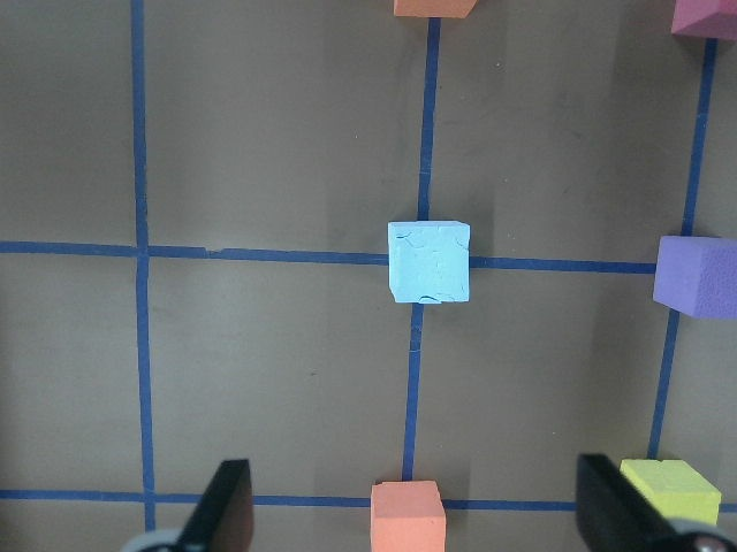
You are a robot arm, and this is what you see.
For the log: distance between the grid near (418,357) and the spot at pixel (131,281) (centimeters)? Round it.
The spot at pixel (131,281) lies at a distance from the grid near (418,357) of about 26 centimeters.

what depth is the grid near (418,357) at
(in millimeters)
The grid near (418,357) lies at roughly 491 millimeters from the camera.

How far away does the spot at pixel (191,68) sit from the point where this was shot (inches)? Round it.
The distance between the lens and the spot at pixel (191,68) is 17 inches.

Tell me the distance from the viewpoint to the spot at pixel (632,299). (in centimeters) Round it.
In camera coordinates, the spot at pixel (632,299) has a depth of 49 centimeters.

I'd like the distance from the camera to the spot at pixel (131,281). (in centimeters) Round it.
The range from the camera to the spot at pixel (131,281) is 47 centimeters.

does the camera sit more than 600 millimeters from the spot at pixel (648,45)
no

